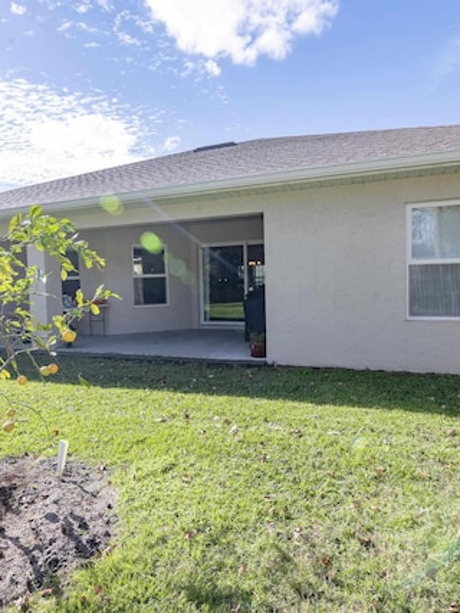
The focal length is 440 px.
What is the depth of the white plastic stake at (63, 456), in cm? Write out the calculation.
Edge pixels: (64, 439), (60, 476)
True size ≈ 27.1 cm
Size in pixels = √((64 − 60)² + (476 − 439)²) = 37 px
Distance = focal length × true size / size in pixels = 440 × 27.1 / 37 = 322.3 cm
